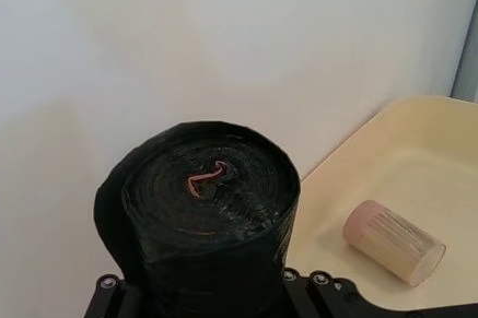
[INFO] the wooden cylinder len: 0.089 meters
[INFO] width across the wooden cylinder: 0.049 meters
[INFO] farther item, the cream tray vs the wooden cylinder: the cream tray
